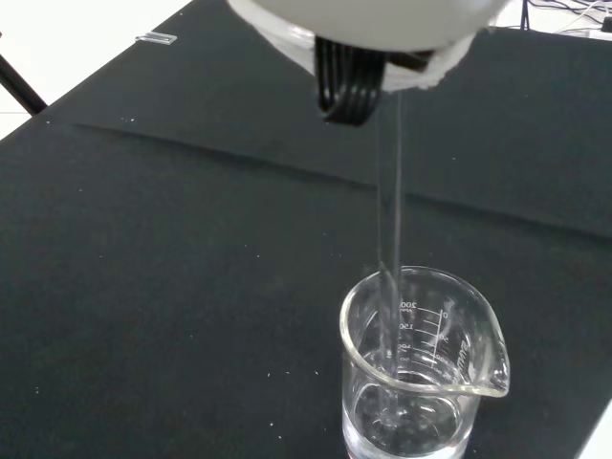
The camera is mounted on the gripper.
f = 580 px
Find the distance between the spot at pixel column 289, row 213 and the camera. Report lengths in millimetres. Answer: 452 mm
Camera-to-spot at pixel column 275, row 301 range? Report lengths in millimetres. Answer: 388 mm
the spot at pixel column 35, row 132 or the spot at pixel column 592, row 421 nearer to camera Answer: the spot at pixel column 592, row 421
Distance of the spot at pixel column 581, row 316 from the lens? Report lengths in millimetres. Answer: 371 mm
